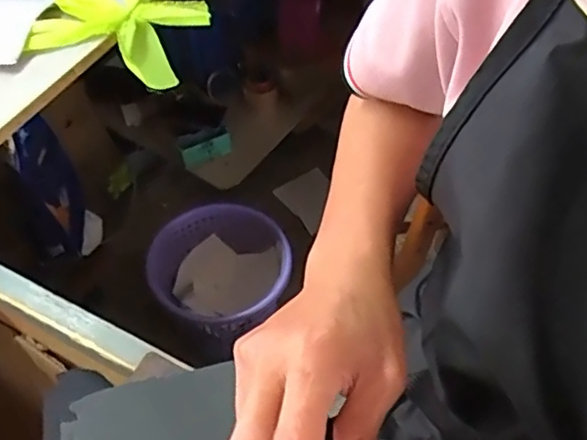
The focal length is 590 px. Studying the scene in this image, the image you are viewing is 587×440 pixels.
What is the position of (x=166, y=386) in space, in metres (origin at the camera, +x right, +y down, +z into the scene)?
(-0.103, 0.136, 0.479)

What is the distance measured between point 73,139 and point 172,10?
0.760 meters

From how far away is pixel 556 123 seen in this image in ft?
0.712

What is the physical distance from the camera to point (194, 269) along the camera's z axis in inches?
51.12

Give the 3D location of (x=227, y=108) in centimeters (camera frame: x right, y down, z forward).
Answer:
(-16.8, -28.6, 150.0)

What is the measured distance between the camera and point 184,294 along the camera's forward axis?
1297 mm

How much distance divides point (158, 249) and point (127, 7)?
0.527 m

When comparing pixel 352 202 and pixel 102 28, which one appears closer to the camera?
pixel 352 202

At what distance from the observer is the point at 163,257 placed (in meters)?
1.204

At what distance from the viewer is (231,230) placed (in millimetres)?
1292

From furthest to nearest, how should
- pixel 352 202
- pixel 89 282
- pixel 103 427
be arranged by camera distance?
pixel 89 282, pixel 103 427, pixel 352 202

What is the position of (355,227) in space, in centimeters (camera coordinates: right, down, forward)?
(3.4, 0.4, 31.8)

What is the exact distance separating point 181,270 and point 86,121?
47.4cm

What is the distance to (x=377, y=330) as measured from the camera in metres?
0.258

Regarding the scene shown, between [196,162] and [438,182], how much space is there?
1.203 metres

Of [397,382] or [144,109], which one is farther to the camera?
[144,109]

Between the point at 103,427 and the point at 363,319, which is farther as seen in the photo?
the point at 103,427

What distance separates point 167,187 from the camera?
5.033 feet

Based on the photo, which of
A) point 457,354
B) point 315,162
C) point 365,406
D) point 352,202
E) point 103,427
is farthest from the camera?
point 315,162

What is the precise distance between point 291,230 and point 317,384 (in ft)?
4.421

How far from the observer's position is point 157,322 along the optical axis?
4.898 ft

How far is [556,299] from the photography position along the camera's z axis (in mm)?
239

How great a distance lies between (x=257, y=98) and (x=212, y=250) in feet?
1.425
